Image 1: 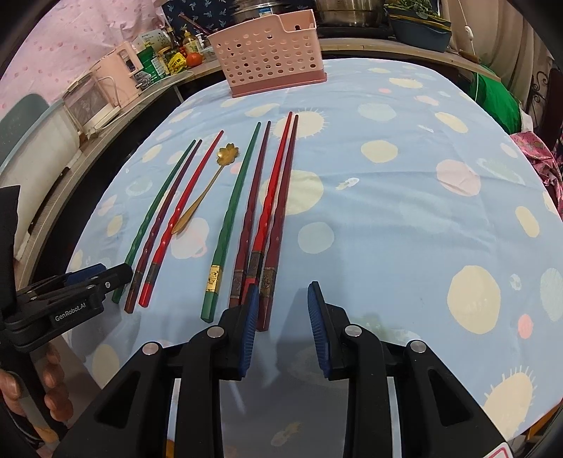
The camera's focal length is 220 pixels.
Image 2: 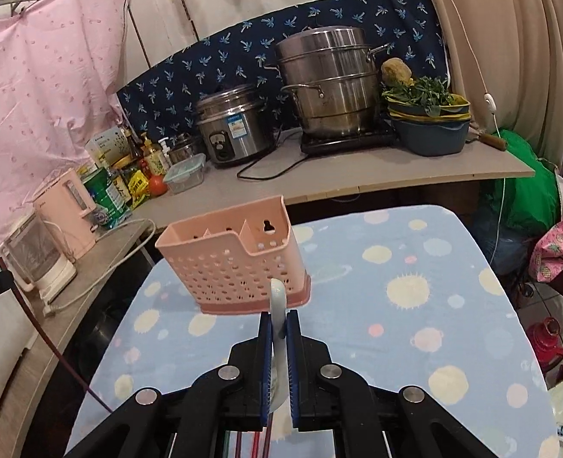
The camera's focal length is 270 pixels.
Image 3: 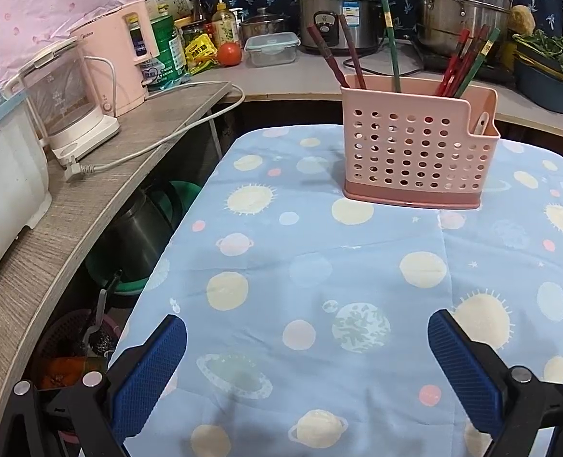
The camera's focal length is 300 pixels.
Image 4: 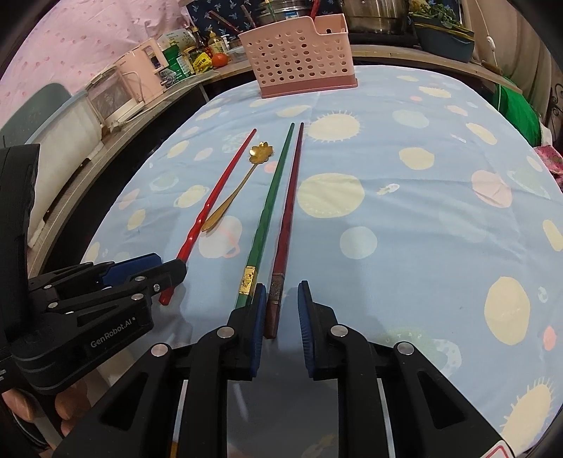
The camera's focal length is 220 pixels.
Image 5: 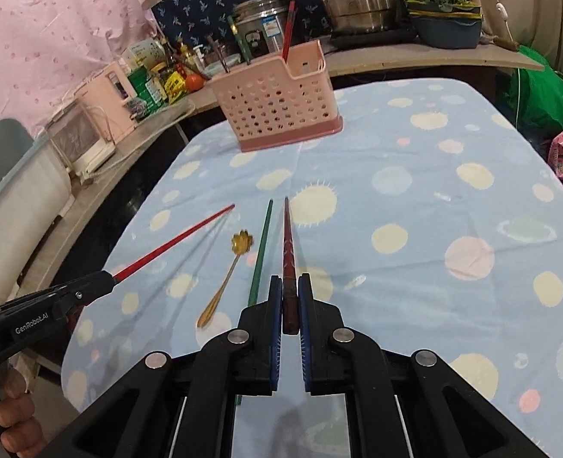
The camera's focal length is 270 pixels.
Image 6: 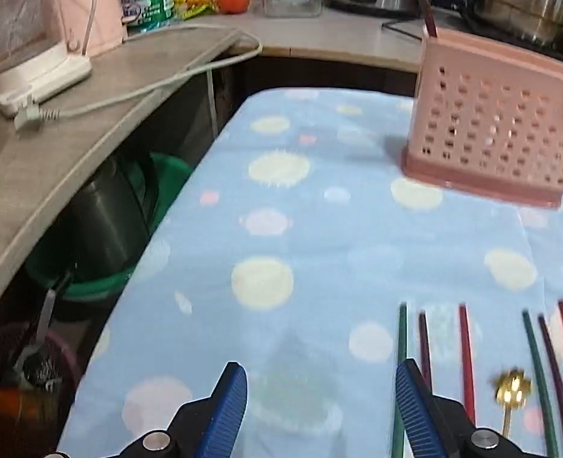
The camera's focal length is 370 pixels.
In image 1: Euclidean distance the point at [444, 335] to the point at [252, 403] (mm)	116
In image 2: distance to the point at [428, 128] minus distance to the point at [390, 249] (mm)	125
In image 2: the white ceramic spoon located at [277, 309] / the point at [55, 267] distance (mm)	738
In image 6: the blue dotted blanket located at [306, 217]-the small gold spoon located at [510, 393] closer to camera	small gold spoon
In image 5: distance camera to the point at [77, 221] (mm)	399
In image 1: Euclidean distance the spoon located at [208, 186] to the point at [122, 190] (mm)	190
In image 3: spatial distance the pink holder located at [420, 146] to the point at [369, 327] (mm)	196
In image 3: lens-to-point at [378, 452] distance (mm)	169
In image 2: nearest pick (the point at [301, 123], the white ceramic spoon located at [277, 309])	white ceramic spoon located at [277, 309]
